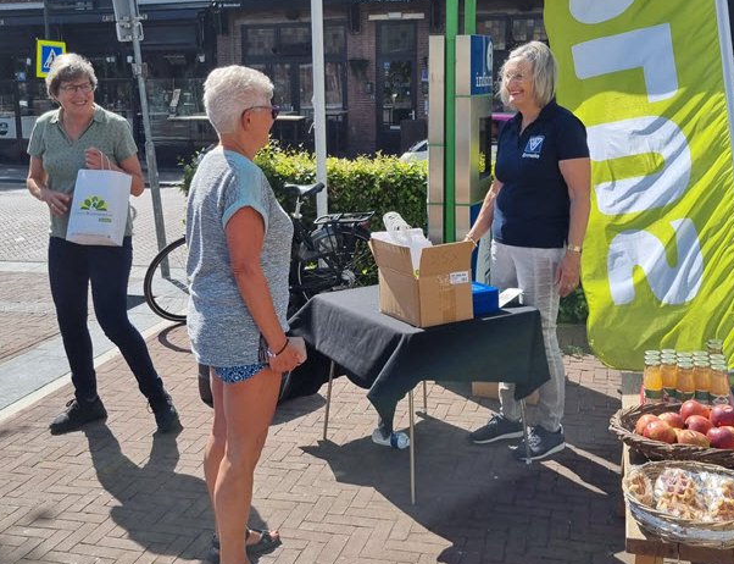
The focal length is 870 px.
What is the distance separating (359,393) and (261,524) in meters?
1.71

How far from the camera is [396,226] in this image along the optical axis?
374 centimetres

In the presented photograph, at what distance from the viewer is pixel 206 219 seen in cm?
287

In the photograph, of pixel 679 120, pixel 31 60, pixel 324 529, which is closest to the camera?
pixel 324 529

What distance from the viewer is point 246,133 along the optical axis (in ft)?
9.45

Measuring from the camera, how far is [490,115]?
5527 mm

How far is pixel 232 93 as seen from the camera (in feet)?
9.24

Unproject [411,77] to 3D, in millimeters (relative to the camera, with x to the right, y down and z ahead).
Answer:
(1167, -5365, 22830)

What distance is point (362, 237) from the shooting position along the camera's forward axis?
678cm

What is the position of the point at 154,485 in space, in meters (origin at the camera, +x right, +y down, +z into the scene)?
(-1.04, 0.99, 4.19)

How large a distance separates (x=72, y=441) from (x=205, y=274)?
90.0 inches

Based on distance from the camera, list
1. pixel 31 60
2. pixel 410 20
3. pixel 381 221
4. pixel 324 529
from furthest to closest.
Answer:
pixel 31 60
pixel 410 20
pixel 381 221
pixel 324 529

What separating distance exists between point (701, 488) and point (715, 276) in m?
2.09

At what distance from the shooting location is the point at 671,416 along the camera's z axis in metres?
3.31

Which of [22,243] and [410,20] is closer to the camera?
[22,243]

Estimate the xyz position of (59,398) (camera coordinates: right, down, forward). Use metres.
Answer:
(-1.92, 0.73, 5.35)

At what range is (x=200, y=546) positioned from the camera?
11.9ft

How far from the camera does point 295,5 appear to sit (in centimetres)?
2302

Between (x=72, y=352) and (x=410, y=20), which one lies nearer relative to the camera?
(x=72, y=352)

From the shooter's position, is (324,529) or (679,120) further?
(679,120)

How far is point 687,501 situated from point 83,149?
3334 mm

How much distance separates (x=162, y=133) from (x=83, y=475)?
18936 millimetres

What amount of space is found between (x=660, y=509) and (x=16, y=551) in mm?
2578
